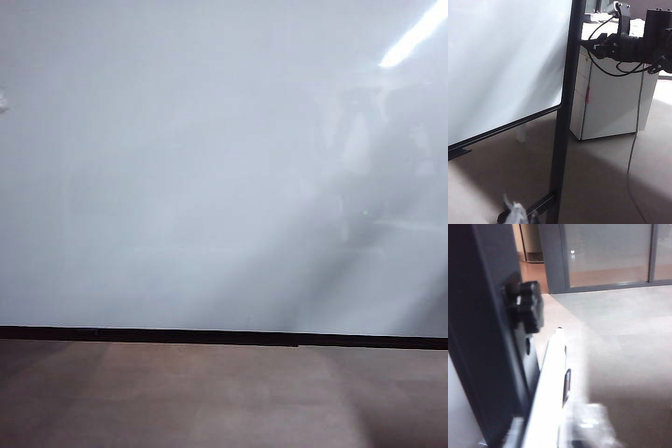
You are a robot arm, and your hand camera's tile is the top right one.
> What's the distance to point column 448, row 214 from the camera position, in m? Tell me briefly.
From where the picture was taken, point column 448, row 214 is about 1.251 m away.
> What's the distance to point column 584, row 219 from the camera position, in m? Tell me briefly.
From where the picture was taken, point column 584, row 219 is about 1.240 m away.
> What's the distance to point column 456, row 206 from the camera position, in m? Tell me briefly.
From where the picture was taken, point column 456, row 206 is about 1.297 m away.
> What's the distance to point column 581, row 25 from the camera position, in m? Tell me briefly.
From where the picture was taken, point column 581, row 25 is about 0.686 m away.
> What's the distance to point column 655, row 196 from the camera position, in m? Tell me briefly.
From where the picture was taken, point column 655, row 196 is about 1.420 m away.
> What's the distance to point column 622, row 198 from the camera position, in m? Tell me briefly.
From where the picture was taken, point column 622, row 198 is about 1.383 m away.
